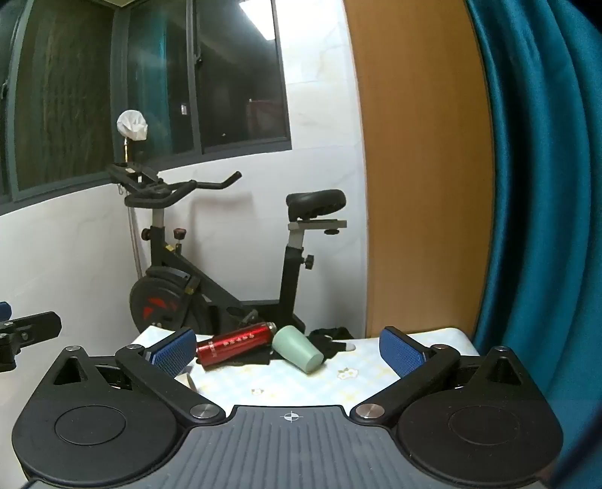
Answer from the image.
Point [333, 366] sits 0.591 m from the camera.
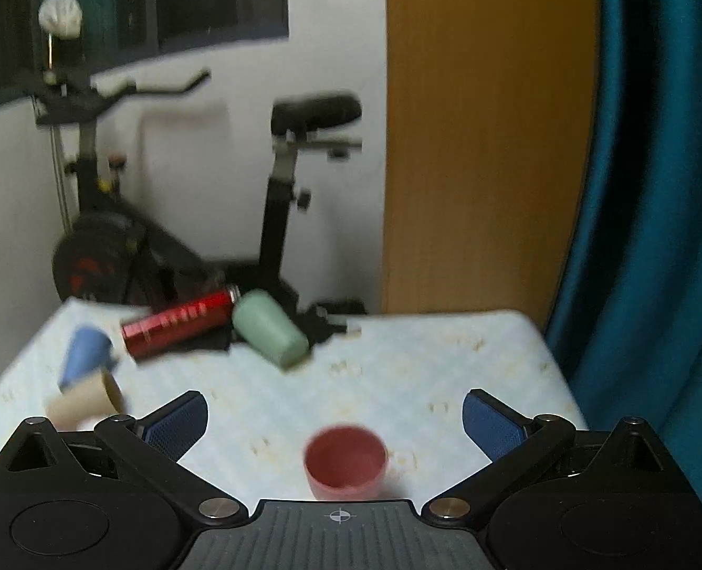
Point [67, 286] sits 1.058 m from the camera.
